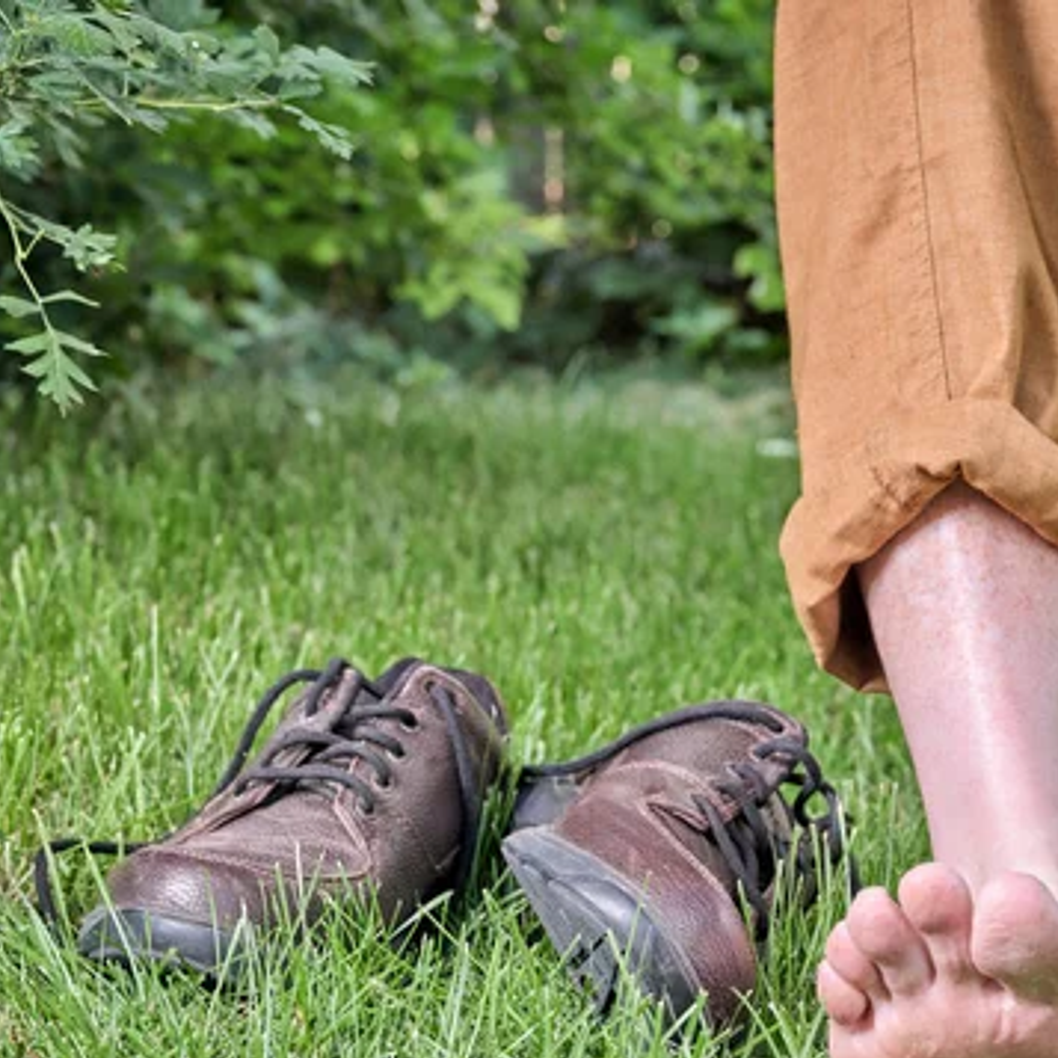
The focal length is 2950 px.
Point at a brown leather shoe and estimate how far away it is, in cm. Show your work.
Pixel: (312, 819)
Opposite edges: (81, 949), (502, 712)
Size in the image = sqrt((502 - 81)^2 + (949 - 712)^2) = 483 px
Actual size: about 19.0 cm
Depth = focal length * actual size / size in the image = 2950 * 19.0 / 483 = 116.0 cm
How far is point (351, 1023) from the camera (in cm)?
104.0
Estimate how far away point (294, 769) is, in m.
1.182
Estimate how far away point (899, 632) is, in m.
1.049
